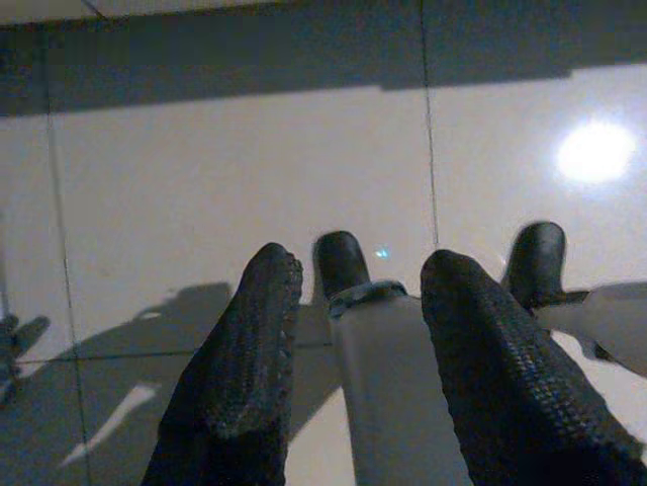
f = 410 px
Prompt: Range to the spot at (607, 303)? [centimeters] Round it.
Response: 41 cm

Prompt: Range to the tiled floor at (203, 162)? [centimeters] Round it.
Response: 60 cm

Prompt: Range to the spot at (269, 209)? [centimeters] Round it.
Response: 61 cm

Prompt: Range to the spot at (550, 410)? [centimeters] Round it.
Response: 6 cm

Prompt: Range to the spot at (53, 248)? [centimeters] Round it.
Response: 62 cm

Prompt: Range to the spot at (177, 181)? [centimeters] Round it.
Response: 61 cm

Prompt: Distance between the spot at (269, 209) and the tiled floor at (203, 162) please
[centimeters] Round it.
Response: 12 cm

